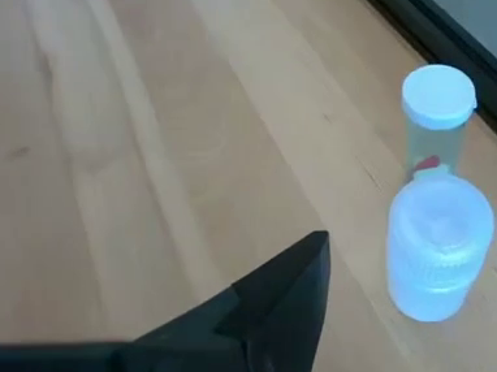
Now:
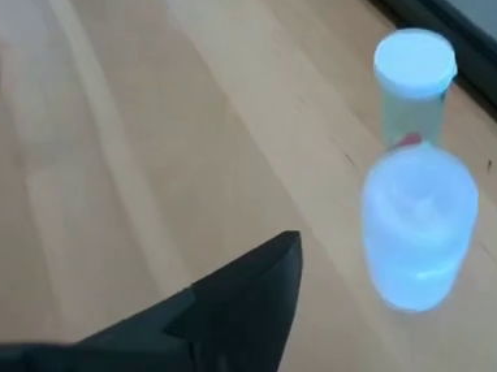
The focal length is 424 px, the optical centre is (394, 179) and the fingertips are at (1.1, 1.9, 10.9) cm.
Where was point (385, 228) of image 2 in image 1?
[408, 246]
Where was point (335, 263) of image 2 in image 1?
[356, 275]
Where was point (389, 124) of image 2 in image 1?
[413, 150]
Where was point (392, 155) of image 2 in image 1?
[417, 182]
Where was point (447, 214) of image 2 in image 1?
[464, 236]
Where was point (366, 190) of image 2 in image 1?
[392, 212]
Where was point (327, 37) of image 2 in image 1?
[350, 57]
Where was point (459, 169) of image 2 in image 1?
[478, 197]
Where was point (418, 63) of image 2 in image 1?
[442, 96]
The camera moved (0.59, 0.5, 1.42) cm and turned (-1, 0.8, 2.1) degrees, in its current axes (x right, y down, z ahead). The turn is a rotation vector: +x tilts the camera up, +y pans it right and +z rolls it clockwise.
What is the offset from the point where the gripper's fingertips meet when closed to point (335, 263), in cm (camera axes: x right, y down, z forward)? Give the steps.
Match in image 1: (356, 275)
Lens distortion: small
Without the rotation = (356, 275) rotated by (1, -0.8, -2.1) degrees = (354, 269)
Parallax in x = 354 - 335 = 19 px
Pixels from centre = 354 - 394 = -40 px
Depth = (focal length * move right - pixels from centre * move ahead) / parallax = (424 * 0.59 - (-40) * 1.42) / 19 = (250.16 - (-56.8)) / 19 = 306.96 / 19 = 16.2 cm
Right of the camera = (x - centre x) * depth / focal length = (335 - 394) * 16.2 / 424 = -2.3 cm
Down from the camera = (y - centre y) * depth / focal length = (263 - 179) * 16.2 / 424 = 3.2 cm
Offset = (right, down, depth) - fingertips = (-2.3, 3.2, 16.2) - (1.1, 1.9, 10.9) = (-3.4, 1.3, 5.3) cm
Between the fingers? no
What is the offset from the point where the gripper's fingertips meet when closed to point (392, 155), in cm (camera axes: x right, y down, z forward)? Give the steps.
Match in image 1: (417, 182)
Lens distortion: small
Without the rotation = (417, 182) rotated by (1, -0.8, -2.1) degrees = (411, 174)
Parallax in x = 411 - 392 = 19 px
Pixels from centre = 411 - 394 = 17 px
Depth = (focal length * move right - pixels from centre * move ahead) / parallax = (424 * 0.59 - 17 * 1.42) / 19 = (250.16 - 24.14) / 19 = 226.02 / 19 = 11.9 cm
Right of the camera = (x - centre x) * depth / focal length = (392 - 394) * 11.9 / 424 = -0.1 cm
Down from the camera = (y - centre y) * depth / focal length = (155 - 179) * 11.9 / 424 = -0.7 cm
Offset = (right, down, depth) - fingertips = (-0.1, -0.7, 11.9) - (1.1, 1.9, 10.9) = (-1.2, -2.6, 1.0) cm
Between the fingers? no
